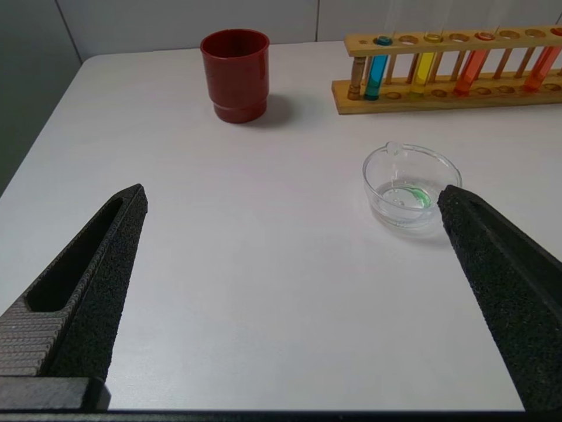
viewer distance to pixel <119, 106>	51 cm
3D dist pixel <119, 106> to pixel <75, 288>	49 cm
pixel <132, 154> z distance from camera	44 cm
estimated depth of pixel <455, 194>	12 cm
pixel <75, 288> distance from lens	8 cm
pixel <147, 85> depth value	54 cm
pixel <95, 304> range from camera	8 cm
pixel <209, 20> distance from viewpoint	60 cm
